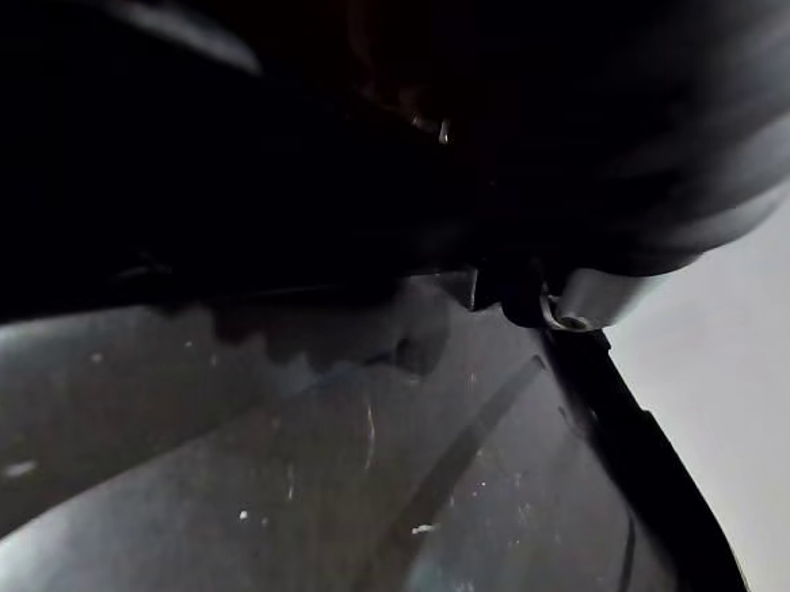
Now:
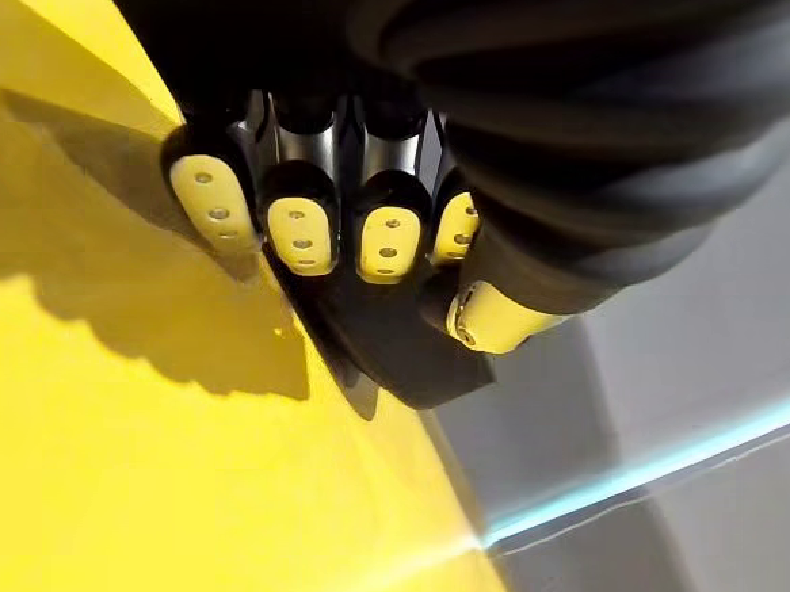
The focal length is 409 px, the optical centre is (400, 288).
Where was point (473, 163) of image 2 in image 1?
moved
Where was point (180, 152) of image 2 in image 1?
moved
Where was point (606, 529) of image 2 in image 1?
out of view
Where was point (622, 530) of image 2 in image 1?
out of view
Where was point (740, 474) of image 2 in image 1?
out of view
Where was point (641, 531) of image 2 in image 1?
out of view
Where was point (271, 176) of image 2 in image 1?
moved
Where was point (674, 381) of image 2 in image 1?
out of view
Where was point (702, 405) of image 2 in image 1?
out of view
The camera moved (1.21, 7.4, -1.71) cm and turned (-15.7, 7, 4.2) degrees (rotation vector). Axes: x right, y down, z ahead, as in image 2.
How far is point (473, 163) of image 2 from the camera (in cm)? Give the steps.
Same point in image 1: it moved, so can't triangulate
Estimated depth ≈ 6.5 cm
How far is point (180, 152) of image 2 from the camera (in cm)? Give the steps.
Same point in image 1: it moved, so can't triangulate
Estimated depth ≈ 7.8 cm
